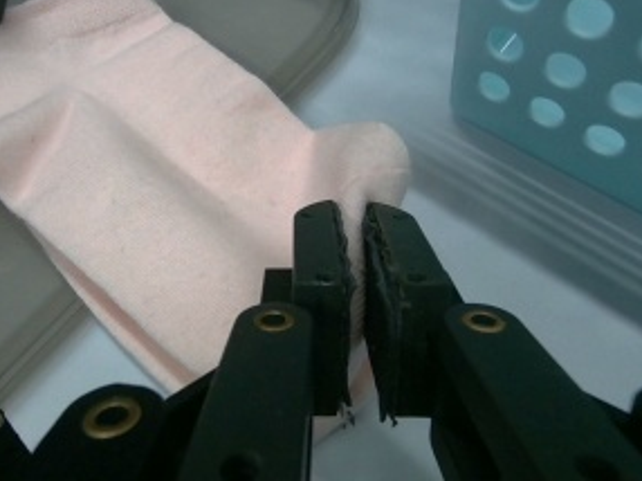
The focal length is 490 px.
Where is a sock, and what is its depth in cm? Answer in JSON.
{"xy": [138, 153], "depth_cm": 13.8}
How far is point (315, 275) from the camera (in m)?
0.078
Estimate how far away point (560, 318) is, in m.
0.122
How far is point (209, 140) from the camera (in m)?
0.141
